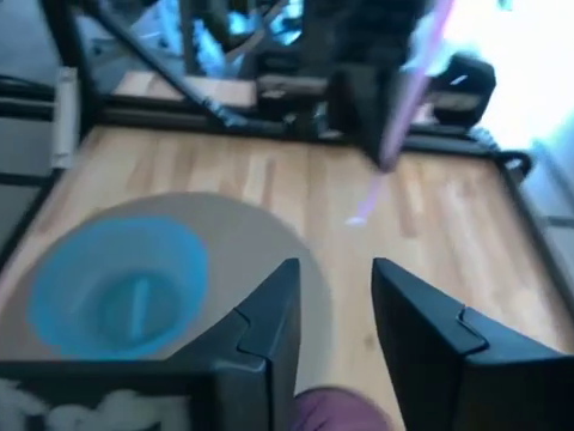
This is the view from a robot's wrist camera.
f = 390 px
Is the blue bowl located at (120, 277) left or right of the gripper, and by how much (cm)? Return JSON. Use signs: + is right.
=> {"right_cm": -23.9}
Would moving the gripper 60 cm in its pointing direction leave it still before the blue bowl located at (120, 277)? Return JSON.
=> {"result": false}
